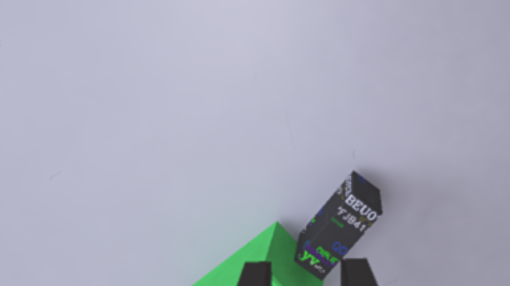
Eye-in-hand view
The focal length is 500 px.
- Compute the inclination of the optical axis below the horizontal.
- About 68°
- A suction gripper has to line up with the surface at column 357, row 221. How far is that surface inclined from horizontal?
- About 0°
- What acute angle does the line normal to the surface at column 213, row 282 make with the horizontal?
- About 0°
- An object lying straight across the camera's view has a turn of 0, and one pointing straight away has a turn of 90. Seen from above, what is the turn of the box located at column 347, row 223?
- About 55°
